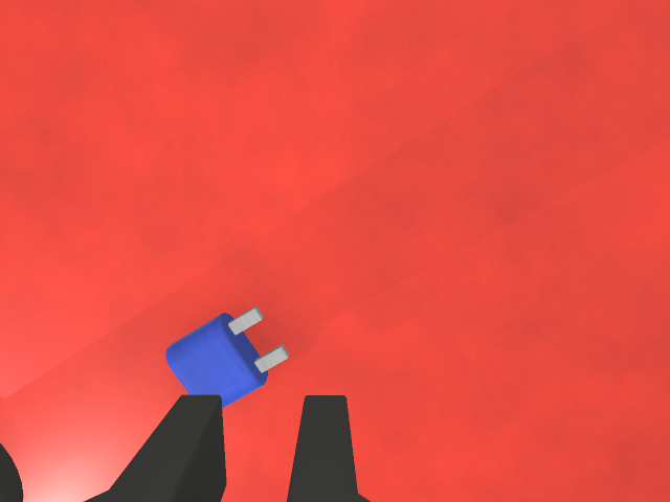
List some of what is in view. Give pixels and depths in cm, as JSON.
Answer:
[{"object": "charger", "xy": [222, 358], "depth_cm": 26.2}]

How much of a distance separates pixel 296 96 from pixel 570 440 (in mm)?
209

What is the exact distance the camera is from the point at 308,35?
0.246 meters

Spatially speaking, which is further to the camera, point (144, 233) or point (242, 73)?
point (144, 233)

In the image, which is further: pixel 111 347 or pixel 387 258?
pixel 111 347

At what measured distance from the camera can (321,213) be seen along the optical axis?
26.4 centimetres

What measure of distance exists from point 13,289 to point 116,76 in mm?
117

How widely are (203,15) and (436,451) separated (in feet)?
0.759

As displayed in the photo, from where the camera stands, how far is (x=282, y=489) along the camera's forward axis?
298 millimetres

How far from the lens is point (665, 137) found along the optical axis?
245 mm

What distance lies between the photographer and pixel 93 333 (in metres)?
0.286

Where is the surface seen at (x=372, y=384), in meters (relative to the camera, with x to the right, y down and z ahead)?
(0.018, 0.065, 0.281)

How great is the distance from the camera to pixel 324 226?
0.265m

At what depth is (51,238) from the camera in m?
0.276

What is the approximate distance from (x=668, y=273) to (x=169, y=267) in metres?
0.229

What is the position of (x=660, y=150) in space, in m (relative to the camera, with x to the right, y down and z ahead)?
(0.139, -0.043, 0.247)

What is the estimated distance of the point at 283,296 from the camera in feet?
0.899
